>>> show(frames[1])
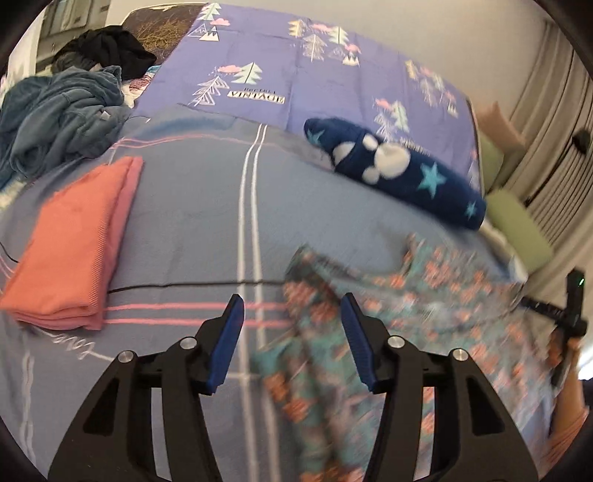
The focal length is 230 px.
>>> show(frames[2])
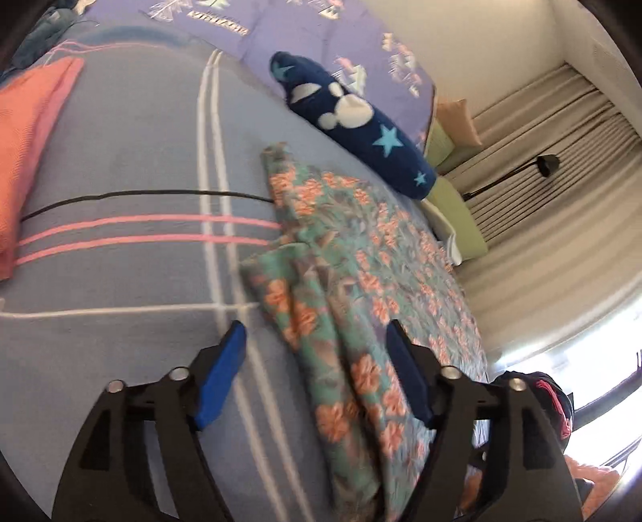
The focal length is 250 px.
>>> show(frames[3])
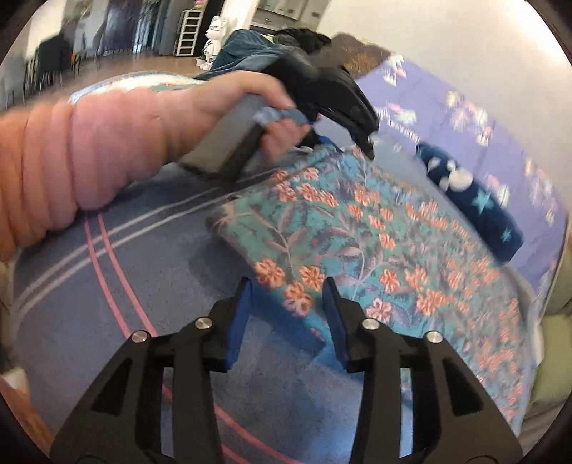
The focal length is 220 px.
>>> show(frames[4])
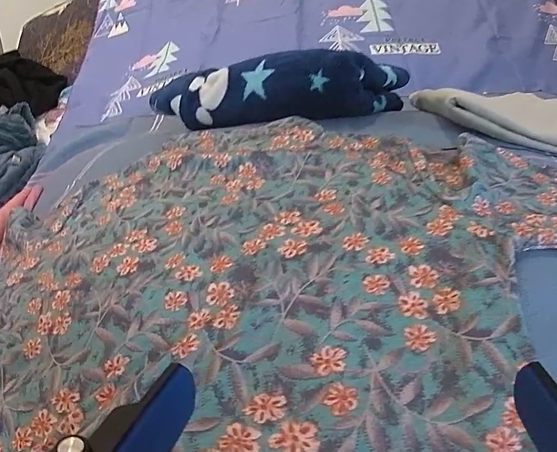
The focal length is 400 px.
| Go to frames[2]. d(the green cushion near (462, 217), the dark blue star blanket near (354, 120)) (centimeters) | 114 |
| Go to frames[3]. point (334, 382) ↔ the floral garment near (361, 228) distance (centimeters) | 12 |
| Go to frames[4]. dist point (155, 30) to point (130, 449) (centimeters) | 128 |
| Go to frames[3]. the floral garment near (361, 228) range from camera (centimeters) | 18 |
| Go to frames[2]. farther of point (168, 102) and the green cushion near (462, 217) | green cushion near (462, 217) |
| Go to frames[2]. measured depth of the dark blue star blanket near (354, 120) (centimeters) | 33 |
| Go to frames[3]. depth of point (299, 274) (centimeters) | 13 |
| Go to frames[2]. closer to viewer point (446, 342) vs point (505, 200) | point (446, 342) |
